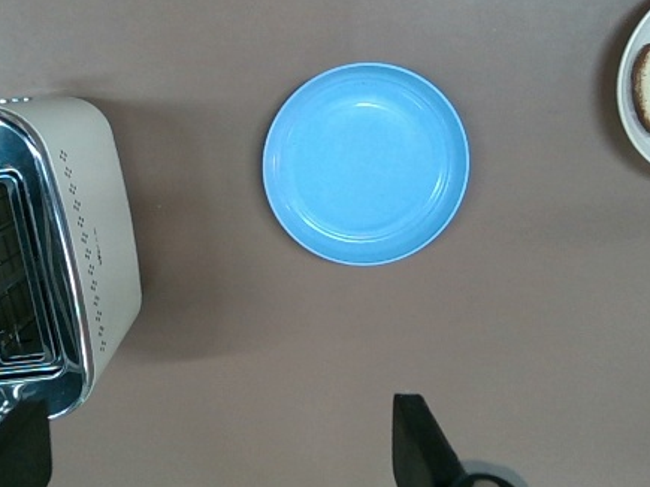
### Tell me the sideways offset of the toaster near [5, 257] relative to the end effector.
195 millimeters left

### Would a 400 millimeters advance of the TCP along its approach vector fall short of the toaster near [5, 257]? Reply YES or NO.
NO

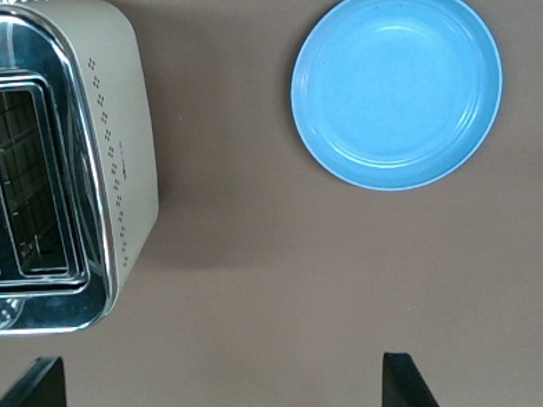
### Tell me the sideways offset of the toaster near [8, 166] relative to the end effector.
173 millimeters left

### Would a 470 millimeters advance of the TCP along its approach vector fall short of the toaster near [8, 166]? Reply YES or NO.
NO

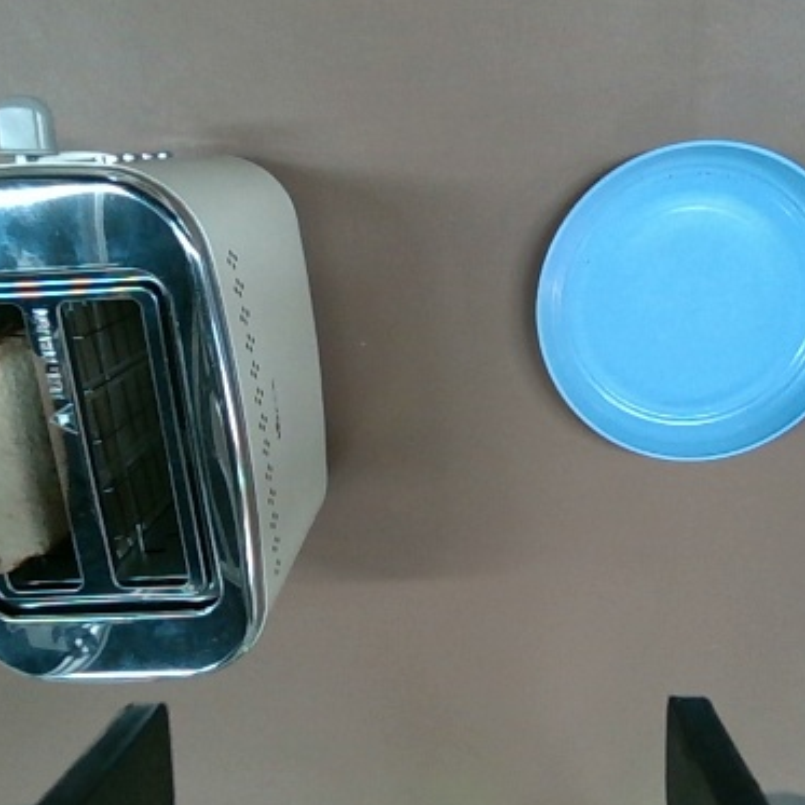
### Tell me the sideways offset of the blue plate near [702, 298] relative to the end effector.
151 millimeters right

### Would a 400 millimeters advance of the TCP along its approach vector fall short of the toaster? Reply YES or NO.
NO

